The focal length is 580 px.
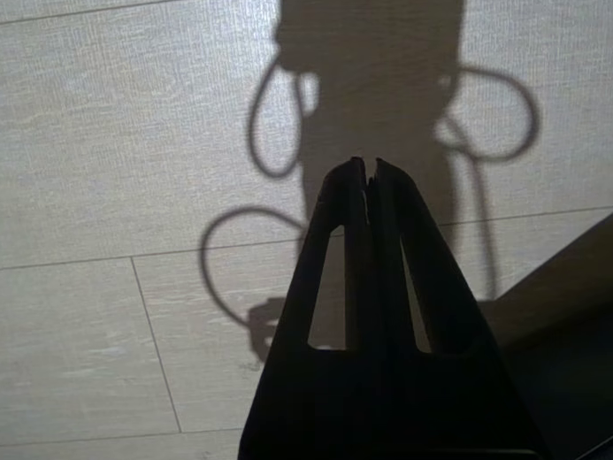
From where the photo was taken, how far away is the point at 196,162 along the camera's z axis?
448mm

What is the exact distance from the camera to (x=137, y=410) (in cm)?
56.0

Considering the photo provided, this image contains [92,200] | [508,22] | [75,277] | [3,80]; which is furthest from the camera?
[75,277]

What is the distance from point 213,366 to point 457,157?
0.285 meters

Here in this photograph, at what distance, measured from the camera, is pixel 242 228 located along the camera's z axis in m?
0.471

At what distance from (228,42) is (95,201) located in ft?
0.553

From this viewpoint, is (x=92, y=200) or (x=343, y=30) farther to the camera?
(x=92, y=200)

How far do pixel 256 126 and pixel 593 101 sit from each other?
0.252m

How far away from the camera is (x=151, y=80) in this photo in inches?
16.67

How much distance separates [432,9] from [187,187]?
22.8 cm

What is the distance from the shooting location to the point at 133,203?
466mm

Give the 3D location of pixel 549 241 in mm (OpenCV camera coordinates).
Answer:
(198, 9, 467)

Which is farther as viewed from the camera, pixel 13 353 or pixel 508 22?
pixel 13 353

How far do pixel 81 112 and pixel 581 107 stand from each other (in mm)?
375

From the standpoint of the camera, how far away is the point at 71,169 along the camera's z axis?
0.456m

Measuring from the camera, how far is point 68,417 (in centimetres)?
56.9

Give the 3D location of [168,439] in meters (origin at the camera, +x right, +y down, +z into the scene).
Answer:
(-0.135, 0.204, 0.574)

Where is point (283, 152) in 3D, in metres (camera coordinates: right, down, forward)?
(-0.018, -0.060, 0.443)

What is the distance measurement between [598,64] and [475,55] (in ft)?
0.294

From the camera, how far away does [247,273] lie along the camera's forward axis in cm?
48.9

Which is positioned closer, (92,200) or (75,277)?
(92,200)

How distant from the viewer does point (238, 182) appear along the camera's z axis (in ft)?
1.490

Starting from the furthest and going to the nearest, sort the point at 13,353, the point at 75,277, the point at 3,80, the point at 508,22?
the point at 13,353 > the point at 75,277 > the point at 3,80 > the point at 508,22
